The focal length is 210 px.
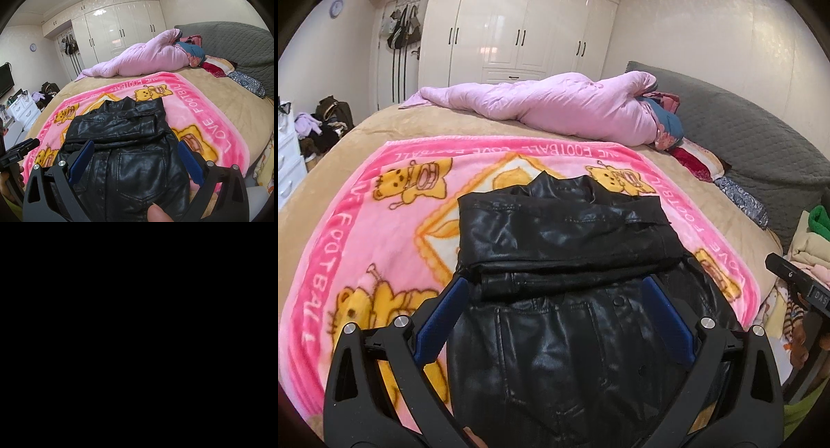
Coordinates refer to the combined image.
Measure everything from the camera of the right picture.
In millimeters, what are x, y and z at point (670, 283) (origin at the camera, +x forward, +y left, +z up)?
(328, -208, -113)

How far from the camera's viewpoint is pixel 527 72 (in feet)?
7.012

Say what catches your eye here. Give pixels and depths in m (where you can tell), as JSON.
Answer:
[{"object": "pink blanket", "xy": [364, 221]}, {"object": "black leather jacket", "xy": [568, 275], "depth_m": 0.298}]

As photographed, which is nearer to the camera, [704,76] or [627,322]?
[627,322]

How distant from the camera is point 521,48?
1.898m

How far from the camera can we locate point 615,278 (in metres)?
0.316

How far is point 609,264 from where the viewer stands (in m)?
0.320

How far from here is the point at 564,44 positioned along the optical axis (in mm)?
1994

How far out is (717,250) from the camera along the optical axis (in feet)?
1.446

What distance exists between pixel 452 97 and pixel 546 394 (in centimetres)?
139.3

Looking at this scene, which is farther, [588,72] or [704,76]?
[588,72]

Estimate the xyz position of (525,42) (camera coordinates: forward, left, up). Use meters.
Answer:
(1.852, 0.331, 2.111)

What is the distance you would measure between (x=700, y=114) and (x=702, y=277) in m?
1.385

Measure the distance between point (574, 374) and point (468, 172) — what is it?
1.605 feet

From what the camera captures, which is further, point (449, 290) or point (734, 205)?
point (734, 205)

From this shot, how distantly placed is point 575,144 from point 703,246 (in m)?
0.531

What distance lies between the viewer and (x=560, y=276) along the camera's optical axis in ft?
0.964

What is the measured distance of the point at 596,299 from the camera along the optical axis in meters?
0.287
